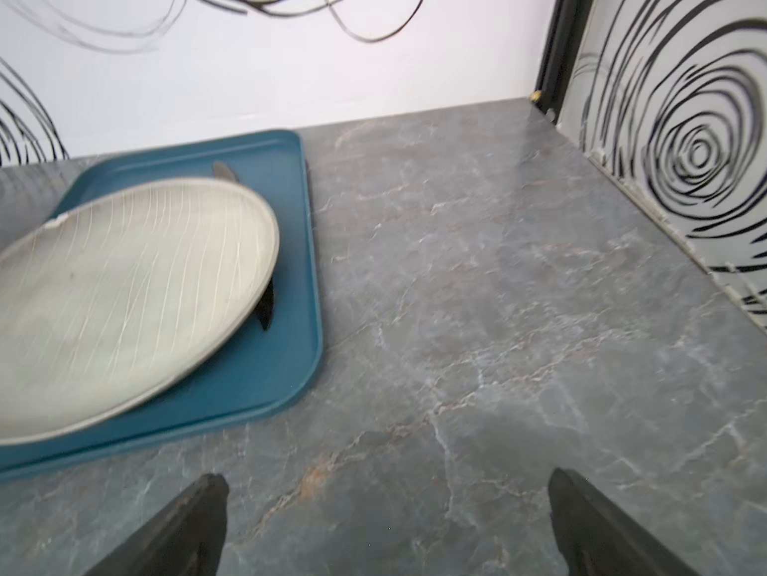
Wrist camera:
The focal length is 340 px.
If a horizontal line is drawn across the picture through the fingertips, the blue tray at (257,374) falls above it.
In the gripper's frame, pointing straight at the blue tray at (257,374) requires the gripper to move down.
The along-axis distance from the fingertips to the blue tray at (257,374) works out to 87 mm.
